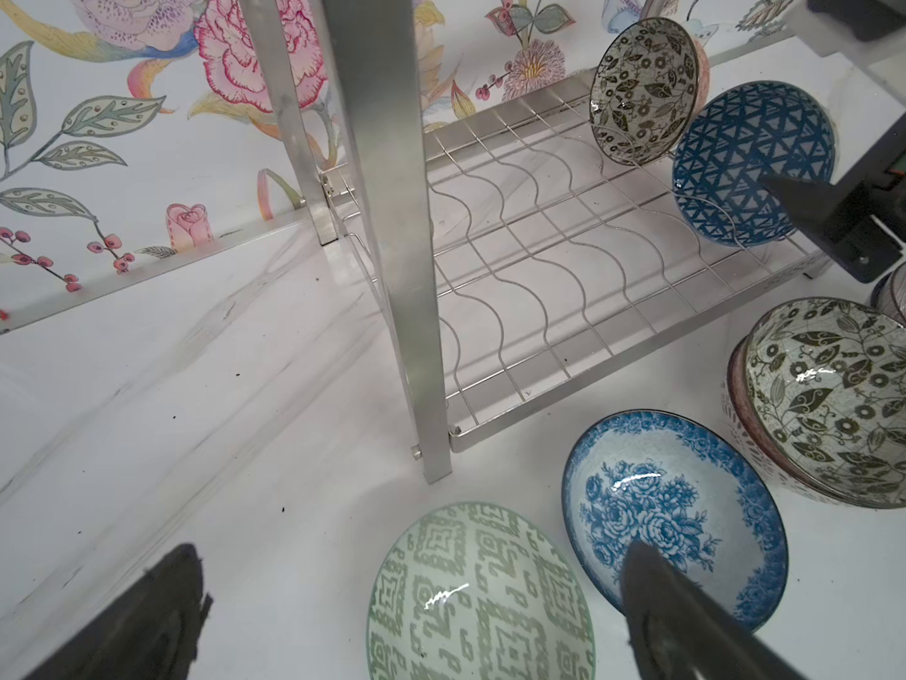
Measured along the approach axis, the fingertips are short of the blue-white triangle bowl at <745, 154> by 304 mm.
The green-patterned bowl at <482, 613> lies ahead of the gripper tips, along the gripper axis, by 104 mm.
To bring the jaws onto the green-patterned bowl at <482, 613> vertically in the wrist view, the gripper should travel 188 mm down.
Seen from the wrist camera, the blue floral bowl at <666, 503> is offset from the fingertips by 175 mm to the right.
The in-plane displacement between the gripper axis and the blue-white triangle bowl at <745, 154> amounts to 276 mm to the right and 49 mm up.
The arm's lateral step to align the jaws with the green-patterned bowl at <482, 613> is 47 mm to the right.
Along the gripper's pointing direction, the blue floral bowl at <666, 503> lies ahead of the fingertips by 145 mm.
